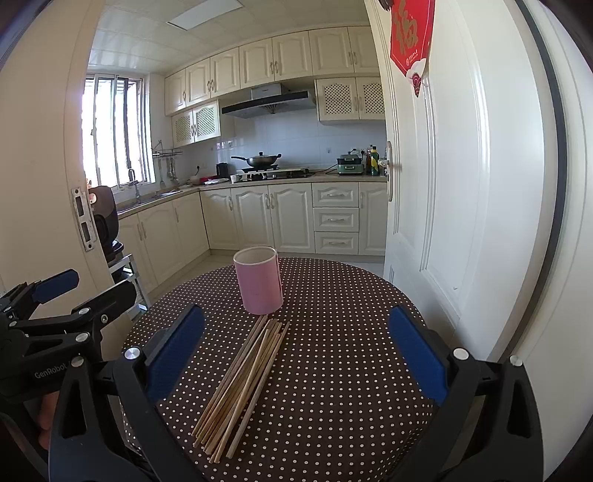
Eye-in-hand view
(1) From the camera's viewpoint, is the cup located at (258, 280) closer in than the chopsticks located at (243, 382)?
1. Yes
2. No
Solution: 2
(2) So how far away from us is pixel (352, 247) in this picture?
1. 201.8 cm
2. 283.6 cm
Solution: 1
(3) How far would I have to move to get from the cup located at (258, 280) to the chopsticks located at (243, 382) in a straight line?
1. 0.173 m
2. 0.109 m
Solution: 1
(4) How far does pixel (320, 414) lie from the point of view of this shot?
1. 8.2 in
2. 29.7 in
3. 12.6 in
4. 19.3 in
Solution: 1
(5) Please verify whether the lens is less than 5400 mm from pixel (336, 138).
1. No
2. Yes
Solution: 2
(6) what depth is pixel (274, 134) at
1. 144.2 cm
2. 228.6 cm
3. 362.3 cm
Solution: 2
